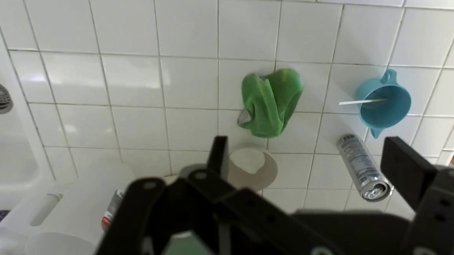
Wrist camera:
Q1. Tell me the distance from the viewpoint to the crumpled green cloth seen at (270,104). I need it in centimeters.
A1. about 56.7 cm

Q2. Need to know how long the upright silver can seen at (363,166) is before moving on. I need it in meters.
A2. about 0.155 m

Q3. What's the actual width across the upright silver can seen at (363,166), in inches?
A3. about 2.1 in

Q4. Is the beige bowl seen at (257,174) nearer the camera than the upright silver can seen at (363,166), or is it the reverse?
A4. the upright silver can

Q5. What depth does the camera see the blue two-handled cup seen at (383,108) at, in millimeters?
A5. about 596 mm

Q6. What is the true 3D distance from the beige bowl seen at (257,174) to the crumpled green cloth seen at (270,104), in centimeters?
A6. about 19.4 cm

